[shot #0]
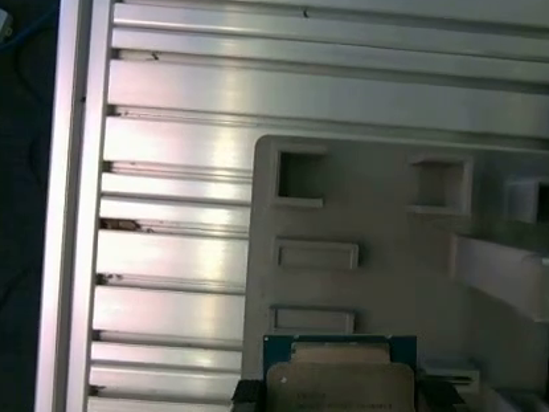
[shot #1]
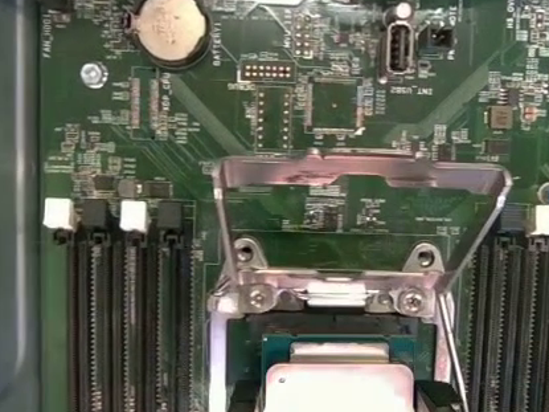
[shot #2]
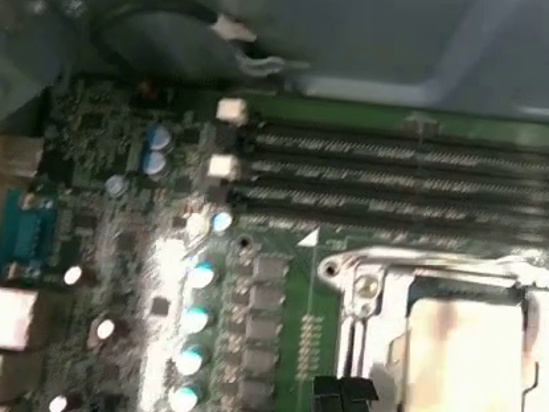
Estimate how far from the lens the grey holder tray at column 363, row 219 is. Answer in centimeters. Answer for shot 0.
36.2

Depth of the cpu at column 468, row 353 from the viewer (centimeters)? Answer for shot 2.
17.4

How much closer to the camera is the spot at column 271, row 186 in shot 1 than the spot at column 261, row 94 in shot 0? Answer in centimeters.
20.8

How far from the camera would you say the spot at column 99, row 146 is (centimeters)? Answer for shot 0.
37.5

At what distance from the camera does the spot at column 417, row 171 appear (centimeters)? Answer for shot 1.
16.0

